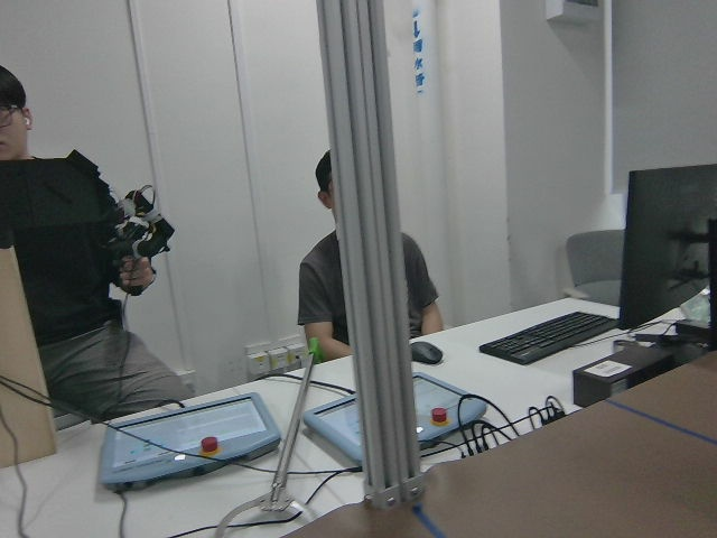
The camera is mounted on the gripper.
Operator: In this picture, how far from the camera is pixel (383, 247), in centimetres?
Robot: 55.0
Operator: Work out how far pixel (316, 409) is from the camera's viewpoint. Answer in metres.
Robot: 1.016
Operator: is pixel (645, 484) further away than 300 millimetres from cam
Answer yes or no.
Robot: Yes.
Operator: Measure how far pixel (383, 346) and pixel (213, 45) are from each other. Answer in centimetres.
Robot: 204.5
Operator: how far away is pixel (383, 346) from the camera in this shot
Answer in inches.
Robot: 22.2
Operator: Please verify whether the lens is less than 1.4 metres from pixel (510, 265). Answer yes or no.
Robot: No.
